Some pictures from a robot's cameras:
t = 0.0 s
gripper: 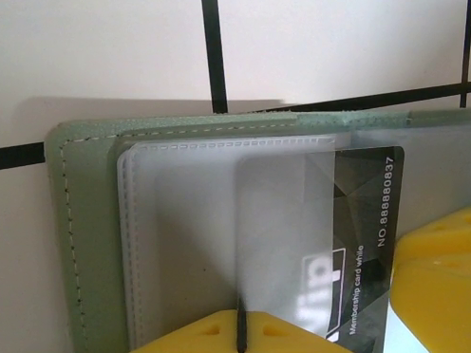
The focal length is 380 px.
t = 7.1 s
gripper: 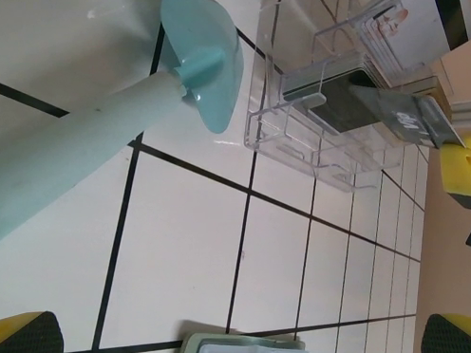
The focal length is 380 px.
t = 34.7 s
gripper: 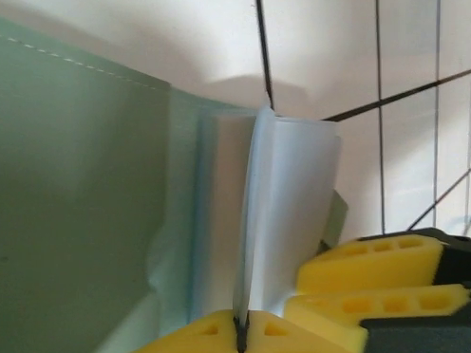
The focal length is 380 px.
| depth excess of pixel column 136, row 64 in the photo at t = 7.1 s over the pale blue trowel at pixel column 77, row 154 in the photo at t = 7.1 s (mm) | 53 |
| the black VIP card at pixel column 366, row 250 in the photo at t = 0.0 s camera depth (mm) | 109 |
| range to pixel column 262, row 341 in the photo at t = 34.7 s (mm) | 73 |
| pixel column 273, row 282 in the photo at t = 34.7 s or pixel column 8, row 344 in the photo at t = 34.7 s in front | pixel column 8, row 344 in the photo at t = 34.7 s |
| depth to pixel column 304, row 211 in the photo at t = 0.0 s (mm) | 96 |
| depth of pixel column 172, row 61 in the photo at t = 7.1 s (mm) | 193 |
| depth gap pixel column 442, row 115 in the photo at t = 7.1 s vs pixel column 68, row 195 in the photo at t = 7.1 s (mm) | 53 |
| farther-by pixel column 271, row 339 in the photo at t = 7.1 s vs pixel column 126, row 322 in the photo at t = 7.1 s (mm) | 95 |
